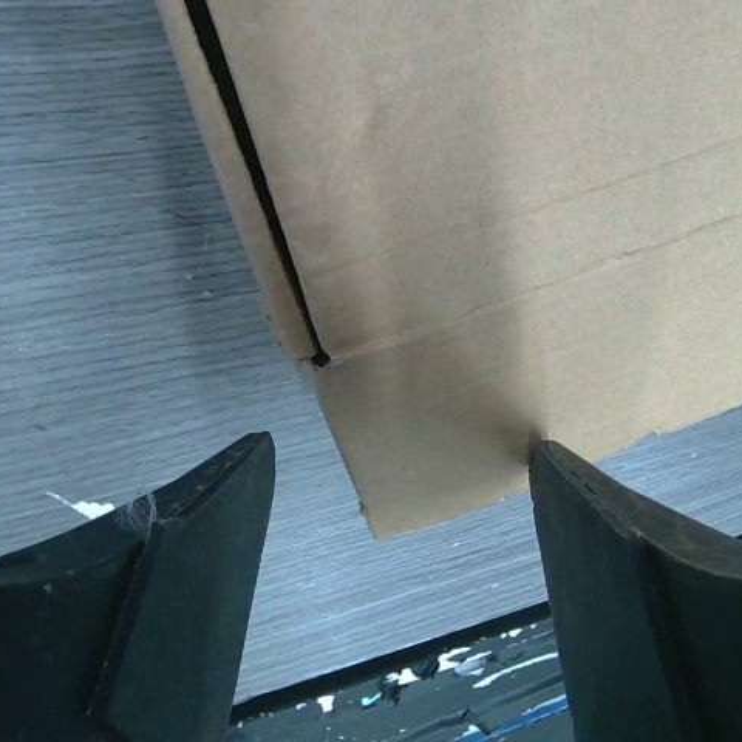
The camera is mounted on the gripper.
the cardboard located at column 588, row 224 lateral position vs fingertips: Right by 4.0 cm.
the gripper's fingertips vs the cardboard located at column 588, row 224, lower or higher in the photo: Lower.
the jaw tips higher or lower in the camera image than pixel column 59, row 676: Higher.
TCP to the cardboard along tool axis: 2.1 cm.
